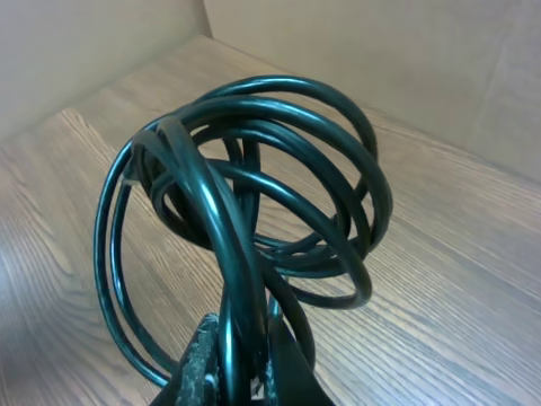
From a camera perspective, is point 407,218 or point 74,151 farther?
point 74,151

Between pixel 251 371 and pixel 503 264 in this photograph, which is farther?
pixel 503 264

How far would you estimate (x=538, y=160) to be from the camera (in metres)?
0.479

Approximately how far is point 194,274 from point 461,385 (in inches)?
12.74

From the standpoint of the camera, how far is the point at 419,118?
585 mm

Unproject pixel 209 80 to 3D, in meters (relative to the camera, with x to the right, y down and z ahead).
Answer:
(-0.136, -0.270, 0.801)

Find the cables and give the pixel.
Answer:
(250, 214)

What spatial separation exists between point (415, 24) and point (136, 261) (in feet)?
1.655

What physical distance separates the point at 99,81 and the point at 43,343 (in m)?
0.636

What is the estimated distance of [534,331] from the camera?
1.248ft

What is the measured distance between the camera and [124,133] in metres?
0.721

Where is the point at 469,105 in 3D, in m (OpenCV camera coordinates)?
(0.272, -0.134, 0.508)

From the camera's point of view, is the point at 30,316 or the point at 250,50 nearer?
the point at 30,316

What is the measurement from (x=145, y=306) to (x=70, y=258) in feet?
0.535

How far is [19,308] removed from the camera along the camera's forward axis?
493 mm

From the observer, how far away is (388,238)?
0.476 m

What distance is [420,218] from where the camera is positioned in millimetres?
489

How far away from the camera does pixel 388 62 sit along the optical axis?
0.568 meters
